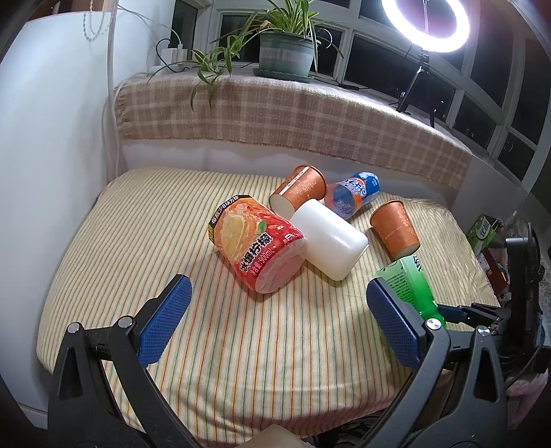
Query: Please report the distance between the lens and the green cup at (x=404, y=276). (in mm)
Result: 188
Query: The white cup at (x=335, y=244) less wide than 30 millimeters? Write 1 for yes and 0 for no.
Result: 0
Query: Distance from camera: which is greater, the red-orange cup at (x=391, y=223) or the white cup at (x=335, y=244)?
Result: red-orange cup
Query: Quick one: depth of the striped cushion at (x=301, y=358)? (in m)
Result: 0.187
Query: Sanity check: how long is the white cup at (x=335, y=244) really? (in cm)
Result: 9.5
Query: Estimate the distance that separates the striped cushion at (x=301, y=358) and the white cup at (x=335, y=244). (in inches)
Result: 5.3
